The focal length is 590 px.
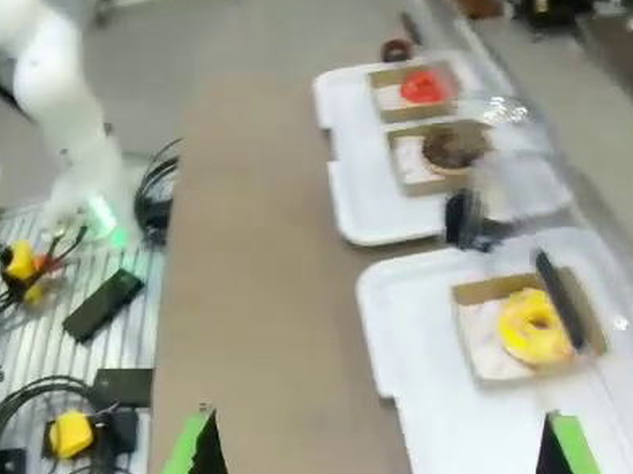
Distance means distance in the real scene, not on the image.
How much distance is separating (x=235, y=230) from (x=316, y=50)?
8.058 feet

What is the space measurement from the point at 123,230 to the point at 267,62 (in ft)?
7.21

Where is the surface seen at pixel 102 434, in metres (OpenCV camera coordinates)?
(-0.299, 0.268, 0.745)

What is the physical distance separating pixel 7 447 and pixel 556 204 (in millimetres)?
818

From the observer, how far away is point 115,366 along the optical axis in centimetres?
86.1

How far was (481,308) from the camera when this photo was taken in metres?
0.64

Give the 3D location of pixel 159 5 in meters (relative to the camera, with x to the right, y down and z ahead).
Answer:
(-1.192, -1.739, 4.085)

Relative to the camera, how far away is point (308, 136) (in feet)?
3.10

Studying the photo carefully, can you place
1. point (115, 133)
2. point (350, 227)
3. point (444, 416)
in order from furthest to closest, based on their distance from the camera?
point (115, 133)
point (350, 227)
point (444, 416)

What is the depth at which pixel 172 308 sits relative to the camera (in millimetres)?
730

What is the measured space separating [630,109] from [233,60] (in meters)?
2.06

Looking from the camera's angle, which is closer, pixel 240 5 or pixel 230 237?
pixel 230 237

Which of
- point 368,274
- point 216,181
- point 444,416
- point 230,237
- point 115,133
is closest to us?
point 444,416

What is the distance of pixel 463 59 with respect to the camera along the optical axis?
719mm

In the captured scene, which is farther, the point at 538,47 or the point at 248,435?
the point at 538,47

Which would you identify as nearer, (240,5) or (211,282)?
(211,282)

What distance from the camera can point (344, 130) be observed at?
3.055 feet

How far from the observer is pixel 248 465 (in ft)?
1.83

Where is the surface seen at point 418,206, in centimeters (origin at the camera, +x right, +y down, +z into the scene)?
(13.5, -4.2, 77.4)

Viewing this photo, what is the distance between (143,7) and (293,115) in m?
3.73

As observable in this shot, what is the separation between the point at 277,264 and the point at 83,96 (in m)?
0.45

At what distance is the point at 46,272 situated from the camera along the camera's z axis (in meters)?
0.98

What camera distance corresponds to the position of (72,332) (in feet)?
2.96
